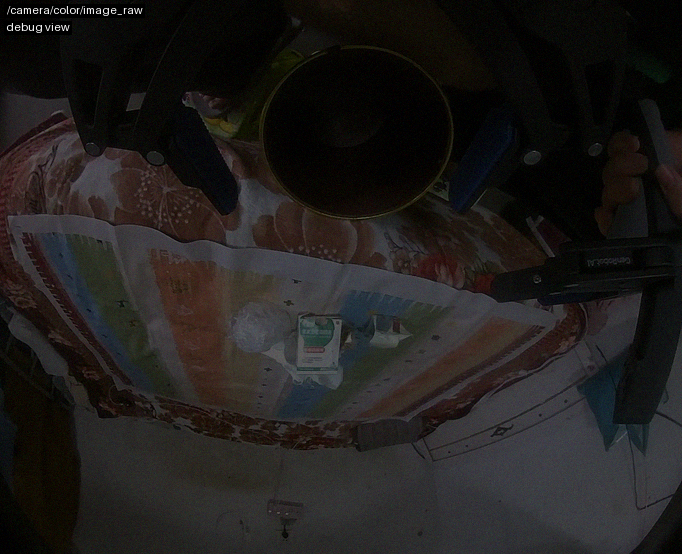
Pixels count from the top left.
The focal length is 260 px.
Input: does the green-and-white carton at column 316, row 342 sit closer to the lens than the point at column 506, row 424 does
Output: Yes.
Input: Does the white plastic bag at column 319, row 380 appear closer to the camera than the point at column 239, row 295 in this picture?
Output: No.
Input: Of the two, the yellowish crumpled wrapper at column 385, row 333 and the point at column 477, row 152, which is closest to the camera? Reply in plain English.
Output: The nearer to the camera, of the yellowish crumpled wrapper at column 385, row 333 and the point at column 477, row 152, is the point at column 477, row 152.
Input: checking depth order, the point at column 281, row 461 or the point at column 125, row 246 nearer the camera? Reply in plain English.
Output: For the point at column 281, row 461 versus the point at column 125, row 246, closer to the camera is the point at column 125, row 246.
